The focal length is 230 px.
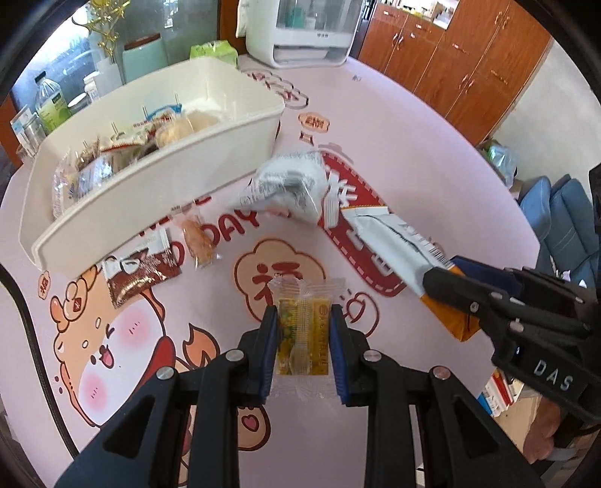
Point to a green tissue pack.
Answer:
(213,52)

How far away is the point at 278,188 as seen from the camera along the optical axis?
0.642ft

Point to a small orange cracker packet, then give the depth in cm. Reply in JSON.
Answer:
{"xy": [197, 240], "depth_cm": 19.7}

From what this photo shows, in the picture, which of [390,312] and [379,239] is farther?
[390,312]

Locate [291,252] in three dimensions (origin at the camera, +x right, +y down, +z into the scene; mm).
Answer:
(-8, -2, 228)

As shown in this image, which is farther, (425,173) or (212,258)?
(425,173)

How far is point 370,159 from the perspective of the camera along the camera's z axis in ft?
1.013

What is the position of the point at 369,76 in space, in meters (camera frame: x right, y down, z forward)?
(0.197, -0.500, 0.486)

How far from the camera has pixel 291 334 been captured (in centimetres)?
11.2

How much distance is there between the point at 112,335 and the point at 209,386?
188 millimetres

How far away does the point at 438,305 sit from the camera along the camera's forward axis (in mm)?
122

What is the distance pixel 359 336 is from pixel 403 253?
0.072 m

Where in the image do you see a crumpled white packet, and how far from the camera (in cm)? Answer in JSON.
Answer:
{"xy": [289, 184], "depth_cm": 19.2}

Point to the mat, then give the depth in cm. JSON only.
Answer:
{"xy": [431, 124], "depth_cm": 42.0}

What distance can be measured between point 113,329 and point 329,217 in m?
0.260

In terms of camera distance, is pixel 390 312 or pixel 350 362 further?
pixel 390 312

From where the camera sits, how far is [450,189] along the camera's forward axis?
32.1 centimetres

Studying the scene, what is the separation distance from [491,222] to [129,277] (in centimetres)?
54.0

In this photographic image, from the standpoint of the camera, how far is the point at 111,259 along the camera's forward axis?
0.625 feet

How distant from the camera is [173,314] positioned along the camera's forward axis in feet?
0.605

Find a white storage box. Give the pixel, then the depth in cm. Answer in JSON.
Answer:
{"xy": [169, 165], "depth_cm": 16.6}

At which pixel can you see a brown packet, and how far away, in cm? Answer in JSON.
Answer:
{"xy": [138, 273], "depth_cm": 17.7}

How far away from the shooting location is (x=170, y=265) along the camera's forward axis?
194 millimetres
